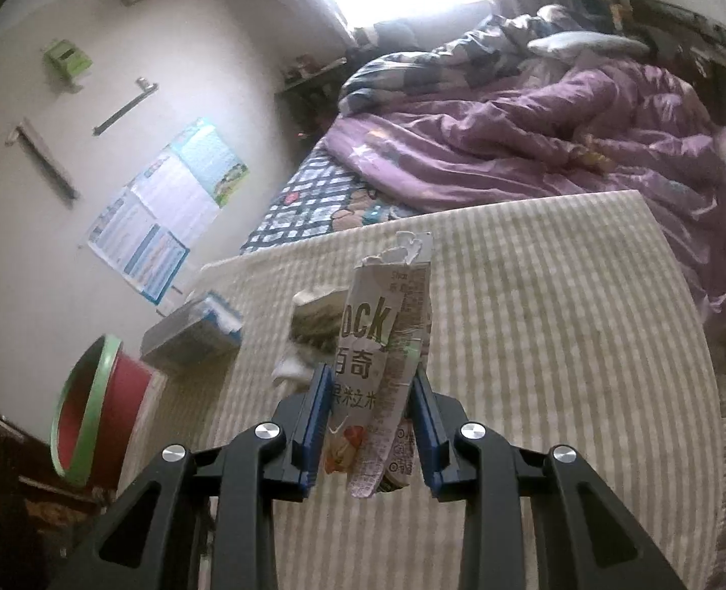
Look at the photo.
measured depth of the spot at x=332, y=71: 2.043 meters.
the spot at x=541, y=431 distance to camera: 0.132 meters.
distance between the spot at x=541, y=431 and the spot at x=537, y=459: 0.082 meters.
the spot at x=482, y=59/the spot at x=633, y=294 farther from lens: The spot at x=482, y=59.
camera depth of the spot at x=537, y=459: 0.067 meters.
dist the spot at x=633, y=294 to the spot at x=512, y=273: 0.089 meters.
